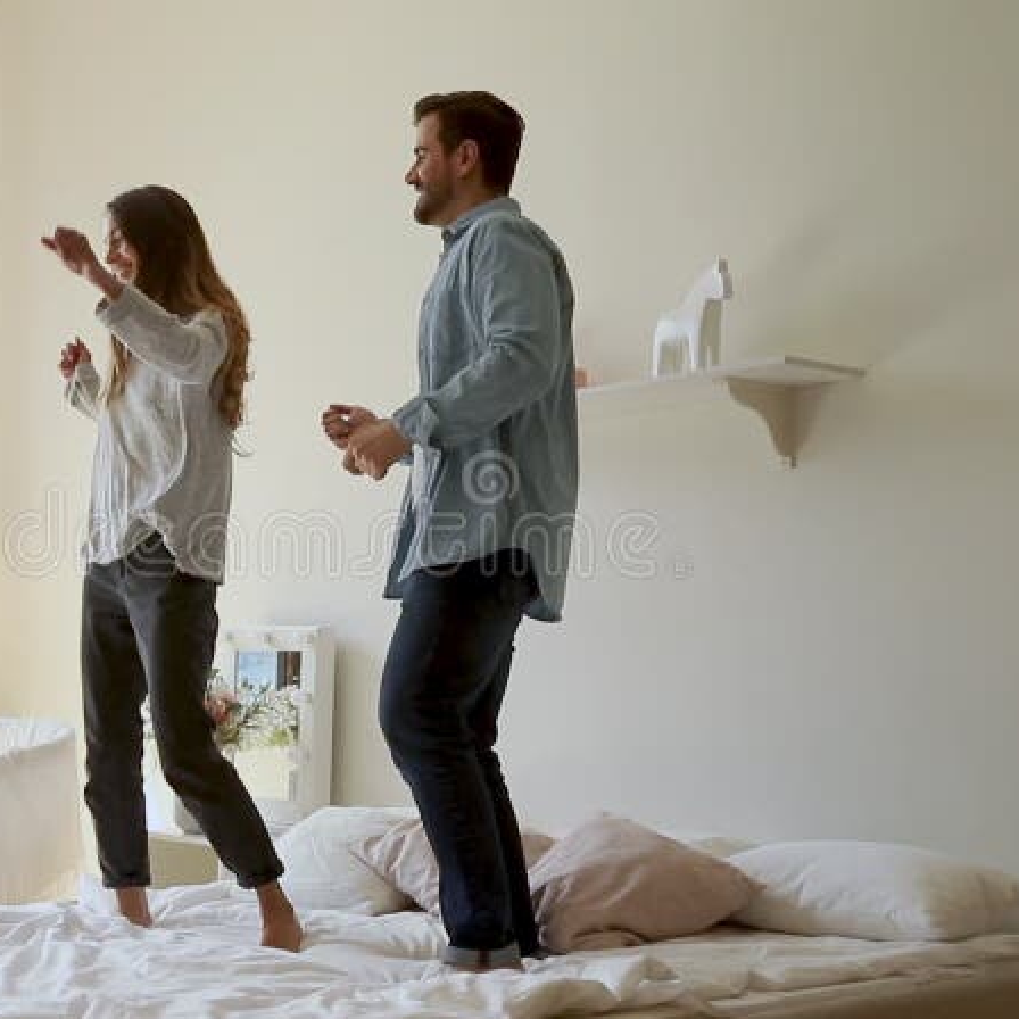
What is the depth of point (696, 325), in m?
3.133
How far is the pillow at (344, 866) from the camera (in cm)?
302.7
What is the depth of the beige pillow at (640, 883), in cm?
258.2
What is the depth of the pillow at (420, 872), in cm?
288.5
